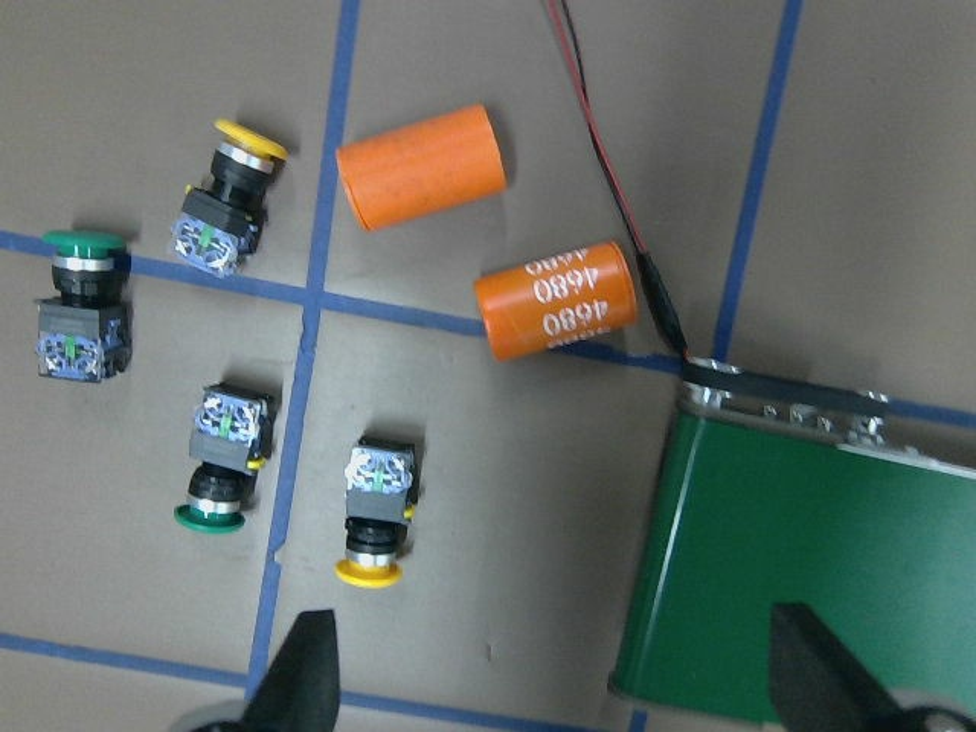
30 cm forward along the gripper axis — would that still leave it short of the green-capped button at pixel (89, 244)? (yes/no)
no

Does aligning the hand with the green-capped button at pixel (89, 244) involve moving right? (yes/no)
no

